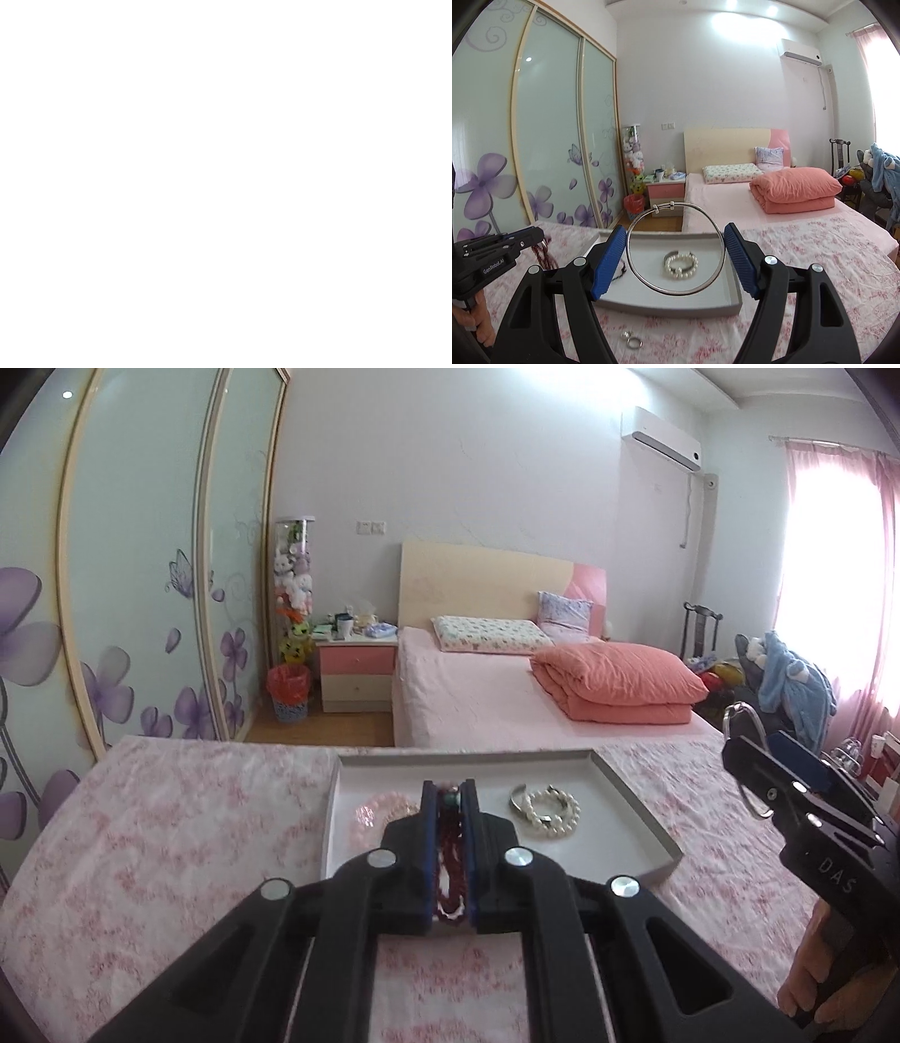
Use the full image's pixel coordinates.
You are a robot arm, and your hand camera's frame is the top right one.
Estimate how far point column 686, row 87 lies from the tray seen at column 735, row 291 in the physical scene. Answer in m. 2.301 m
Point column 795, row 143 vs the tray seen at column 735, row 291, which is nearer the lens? The tray seen at column 735, row 291
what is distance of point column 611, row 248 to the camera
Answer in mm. 89 mm
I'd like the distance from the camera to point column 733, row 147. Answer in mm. 2107 mm
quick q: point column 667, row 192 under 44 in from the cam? No
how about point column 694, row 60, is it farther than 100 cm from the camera Yes
